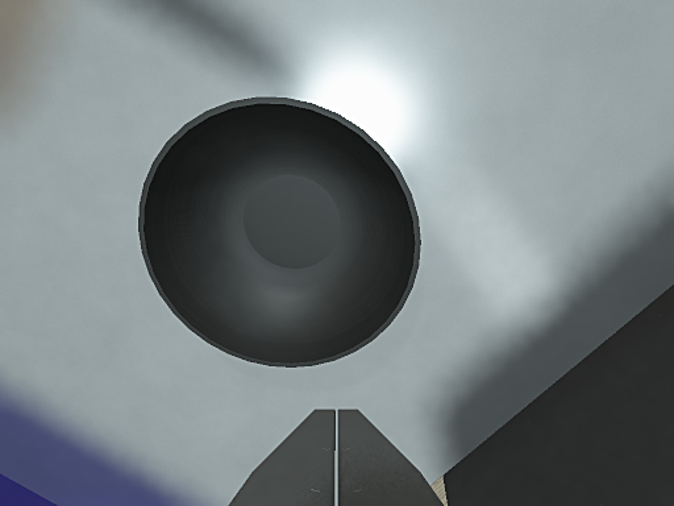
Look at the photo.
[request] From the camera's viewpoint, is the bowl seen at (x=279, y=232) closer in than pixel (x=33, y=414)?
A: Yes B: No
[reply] A: Yes
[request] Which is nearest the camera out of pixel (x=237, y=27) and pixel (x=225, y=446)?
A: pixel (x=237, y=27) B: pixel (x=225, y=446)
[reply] A: pixel (x=237, y=27)
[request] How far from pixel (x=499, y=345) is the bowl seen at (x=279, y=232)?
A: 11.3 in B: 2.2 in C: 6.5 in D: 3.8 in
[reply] C: 6.5 in
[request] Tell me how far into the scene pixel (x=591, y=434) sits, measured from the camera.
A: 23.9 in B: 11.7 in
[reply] A: 23.9 in
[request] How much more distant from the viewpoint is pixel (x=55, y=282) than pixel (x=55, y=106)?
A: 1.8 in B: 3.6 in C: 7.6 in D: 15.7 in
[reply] A: 1.8 in
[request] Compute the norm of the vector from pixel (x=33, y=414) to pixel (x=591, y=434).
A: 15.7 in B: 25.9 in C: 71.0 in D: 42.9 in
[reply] B: 25.9 in
